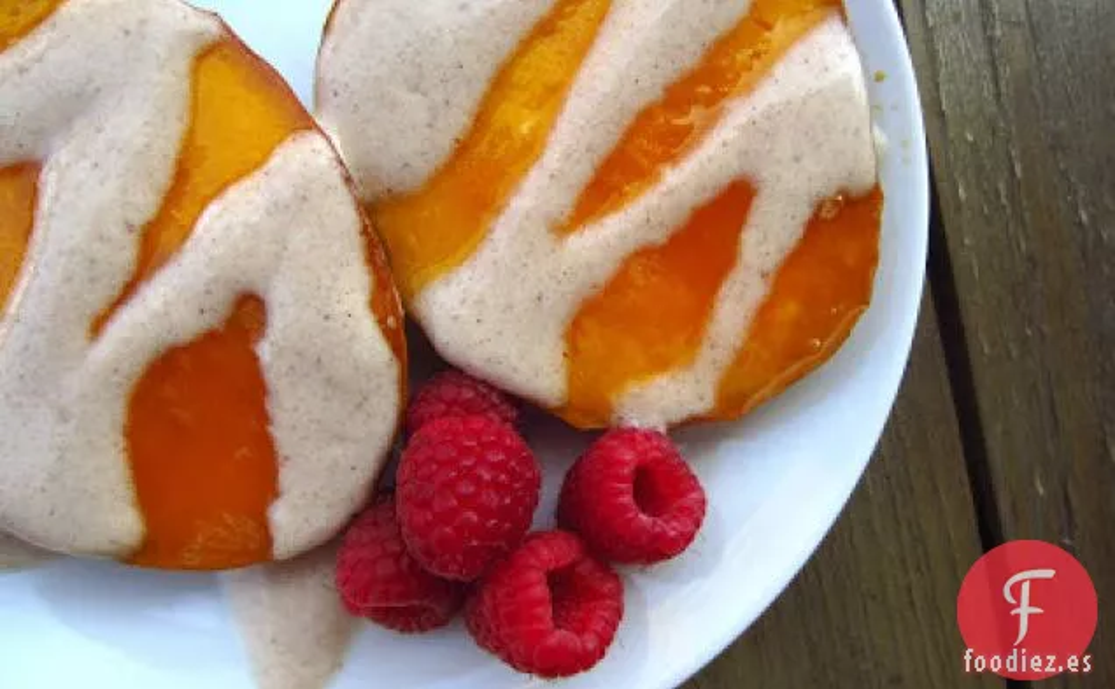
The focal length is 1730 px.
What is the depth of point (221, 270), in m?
0.236
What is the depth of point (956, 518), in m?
0.286
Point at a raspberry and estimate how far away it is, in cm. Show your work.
Position in the image: (465, 495)
Edge pixels: (446, 577), (484, 416)
Span in pixels = √((484 - 446)² + (577 - 416)²) = 165 px
Actual span ≈ 2.2 cm
Distance = focal length × actual span / span in pixels = 1730 × 2.2 / 165 = 23.1 cm
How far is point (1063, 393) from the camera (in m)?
0.292
